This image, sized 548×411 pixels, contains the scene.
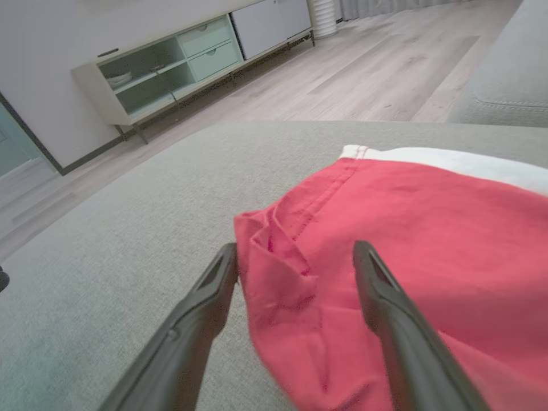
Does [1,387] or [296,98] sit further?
[296,98]

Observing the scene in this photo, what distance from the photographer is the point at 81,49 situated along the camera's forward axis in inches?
70.17

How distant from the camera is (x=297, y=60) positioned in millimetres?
2480

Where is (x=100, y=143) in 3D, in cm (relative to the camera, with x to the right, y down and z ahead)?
(-115.5, -40.9, 196.7)

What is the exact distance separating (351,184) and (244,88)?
2.267 metres

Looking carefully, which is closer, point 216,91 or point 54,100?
point 54,100

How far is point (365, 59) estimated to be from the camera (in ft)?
6.398

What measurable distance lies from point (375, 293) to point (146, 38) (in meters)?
2.118

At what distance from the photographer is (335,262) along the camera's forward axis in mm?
126

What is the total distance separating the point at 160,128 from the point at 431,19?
7.863 ft

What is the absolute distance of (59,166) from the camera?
183.6cm

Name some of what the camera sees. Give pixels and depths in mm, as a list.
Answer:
- garment (439,245): 117 mm
- low cabinet (189,63): 1938 mm

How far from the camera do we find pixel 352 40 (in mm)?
2516

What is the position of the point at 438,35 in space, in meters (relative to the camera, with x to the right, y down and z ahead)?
(1.128, -1.171, 1.925)

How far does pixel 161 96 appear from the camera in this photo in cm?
191.4

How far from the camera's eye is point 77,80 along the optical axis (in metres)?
1.787

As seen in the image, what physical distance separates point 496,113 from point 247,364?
0.452m

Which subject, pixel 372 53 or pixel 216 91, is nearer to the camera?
pixel 372 53
